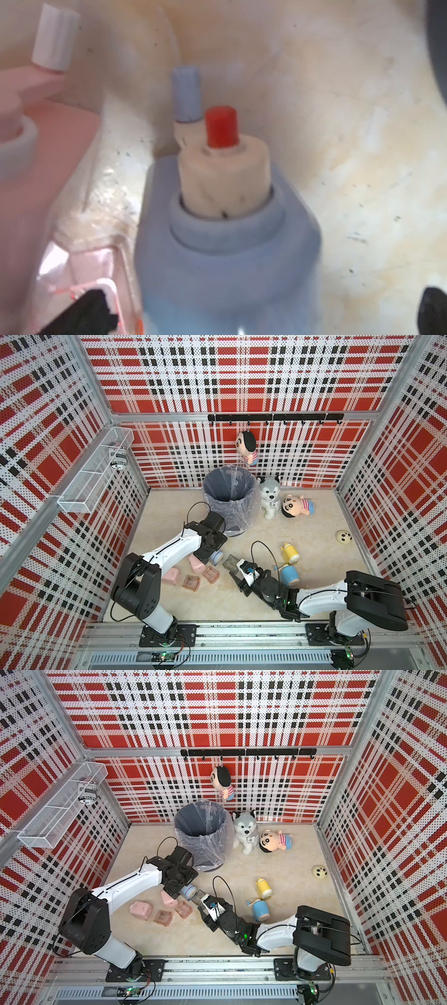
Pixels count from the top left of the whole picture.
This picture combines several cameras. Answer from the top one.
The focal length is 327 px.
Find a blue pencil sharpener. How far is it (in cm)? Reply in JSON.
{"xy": [224, 287], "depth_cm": 7.8}
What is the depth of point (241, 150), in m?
0.090
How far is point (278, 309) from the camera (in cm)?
8.0
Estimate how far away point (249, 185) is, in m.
0.086
